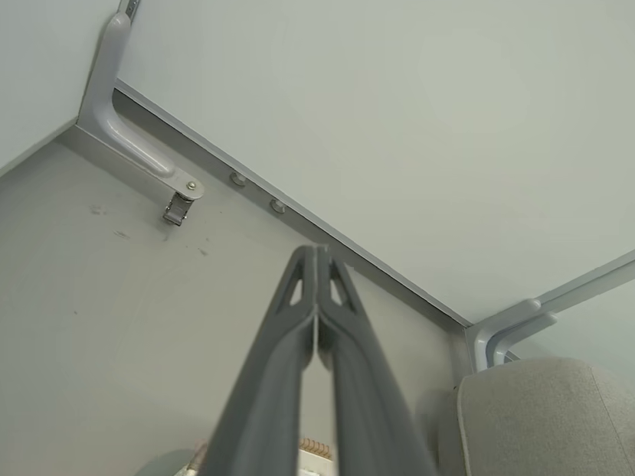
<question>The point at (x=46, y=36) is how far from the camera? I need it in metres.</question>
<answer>Roughly 0.341 metres from the viewpoint.</answer>
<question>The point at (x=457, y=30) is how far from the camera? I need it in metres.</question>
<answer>Roughly 0.510 metres from the viewpoint.</answer>
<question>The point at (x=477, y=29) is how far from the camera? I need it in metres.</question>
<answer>Roughly 0.505 metres from the viewpoint.</answer>
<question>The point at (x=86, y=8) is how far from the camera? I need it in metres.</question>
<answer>Roughly 0.372 metres from the viewpoint.</answer>
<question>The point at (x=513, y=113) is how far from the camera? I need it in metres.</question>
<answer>Roughly 0.575 metres from the viewpoint.</answer>
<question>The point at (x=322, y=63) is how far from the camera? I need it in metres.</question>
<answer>Roughly 0.562 metres from the viewpoint.</answer>
